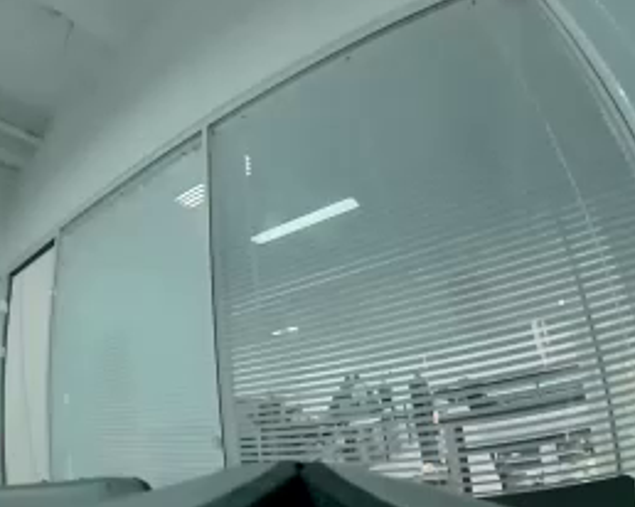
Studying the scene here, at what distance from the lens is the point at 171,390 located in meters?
1.148

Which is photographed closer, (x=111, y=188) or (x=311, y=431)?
(x=311, y=431)

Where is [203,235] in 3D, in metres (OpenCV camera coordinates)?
(-0.400, -0.067, 1.269)

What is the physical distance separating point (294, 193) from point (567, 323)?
2.647 feet

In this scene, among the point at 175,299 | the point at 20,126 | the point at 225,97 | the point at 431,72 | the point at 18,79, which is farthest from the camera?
the point at 20,126

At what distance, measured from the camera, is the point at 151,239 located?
1.408 metres

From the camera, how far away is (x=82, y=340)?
148.8 cm

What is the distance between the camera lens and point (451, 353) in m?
0.797

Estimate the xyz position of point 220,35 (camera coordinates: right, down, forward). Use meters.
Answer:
(-0.437, -1.007, 1.560)

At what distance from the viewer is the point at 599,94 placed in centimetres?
76.6

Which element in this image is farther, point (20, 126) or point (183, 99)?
point (20, 126)

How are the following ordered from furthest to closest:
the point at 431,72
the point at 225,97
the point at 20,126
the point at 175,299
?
the point at 20,126, the point at 225,97, the point at 175,299, the point at 431,72

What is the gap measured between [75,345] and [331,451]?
1.338 m

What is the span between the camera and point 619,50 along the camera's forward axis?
63.7 centimetres

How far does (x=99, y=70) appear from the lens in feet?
7.101

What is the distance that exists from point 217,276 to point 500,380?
34.28 inches

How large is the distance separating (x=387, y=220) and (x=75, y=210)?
1.684 m

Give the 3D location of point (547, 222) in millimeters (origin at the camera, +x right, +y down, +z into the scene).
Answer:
(519, -74, 774)

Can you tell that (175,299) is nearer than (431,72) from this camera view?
No

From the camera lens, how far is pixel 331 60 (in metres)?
1.216

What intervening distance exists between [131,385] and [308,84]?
126.1 centimetres

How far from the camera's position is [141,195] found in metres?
1.529

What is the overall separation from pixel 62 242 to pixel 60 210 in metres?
0.208
